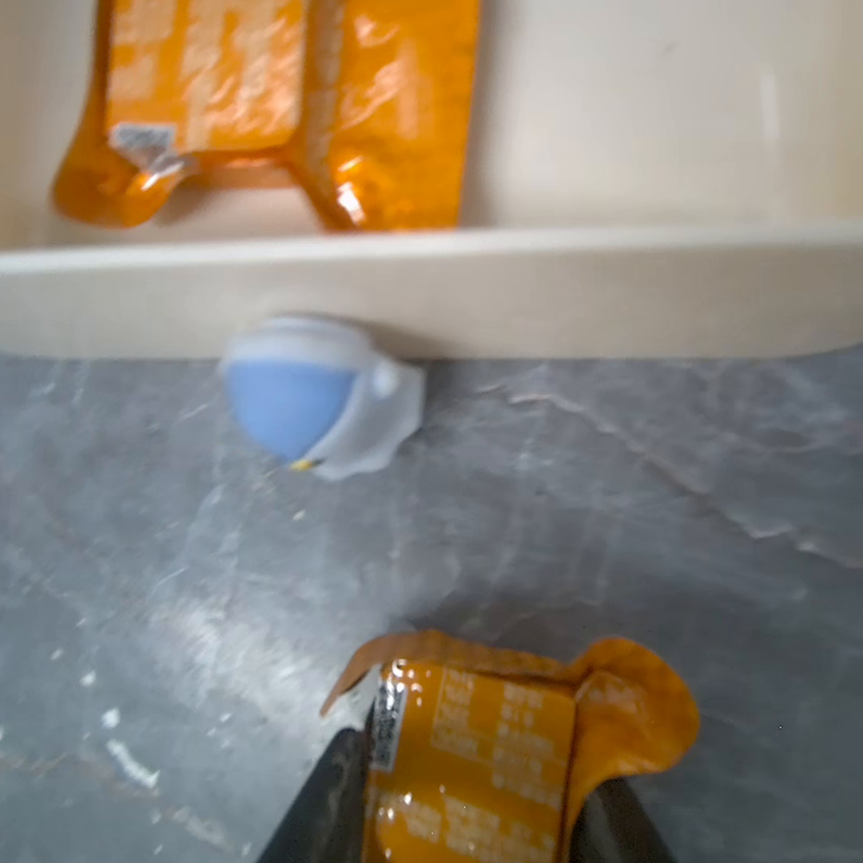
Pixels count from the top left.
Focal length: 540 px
To bring the jaws onto the orange cookie packet at pixel (273,70) vertically in the wrist view, the gripper should travel 10.0 cm up.
To be level with the orange cookie packet at pixel (273,70), the gripper must still advance 5.3 cm.
Relative to the end effector, the orange cookie packet at pixel (273,70) falls on the left.
